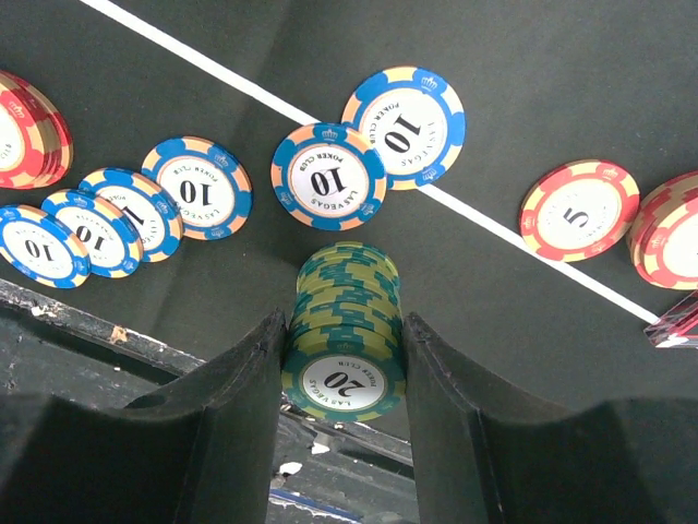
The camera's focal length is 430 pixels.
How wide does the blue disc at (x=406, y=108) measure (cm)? I'd put it at 3.0cm.
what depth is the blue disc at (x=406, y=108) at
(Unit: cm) Estimated at 13.3cm.
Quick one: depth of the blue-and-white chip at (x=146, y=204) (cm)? That's 15.4cm.
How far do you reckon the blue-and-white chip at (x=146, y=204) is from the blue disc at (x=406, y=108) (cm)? Straight line: 9.7cm.
